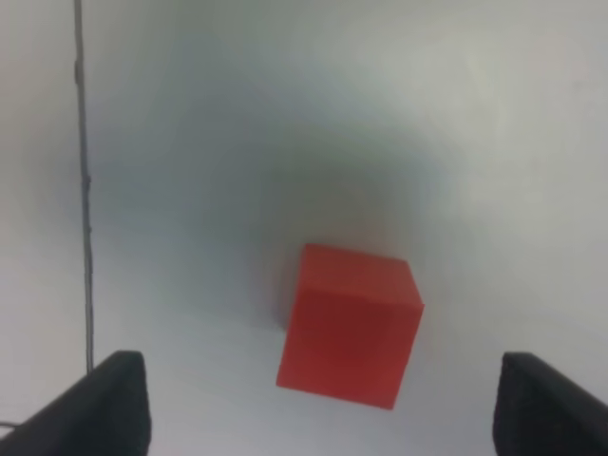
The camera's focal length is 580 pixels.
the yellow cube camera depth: Not visible.
red cube in frame: Yes.
the spot at <328, 182> camera depth: 207 millimetres.
measured depth of the spot at <503, 314>: 223 millimetres.
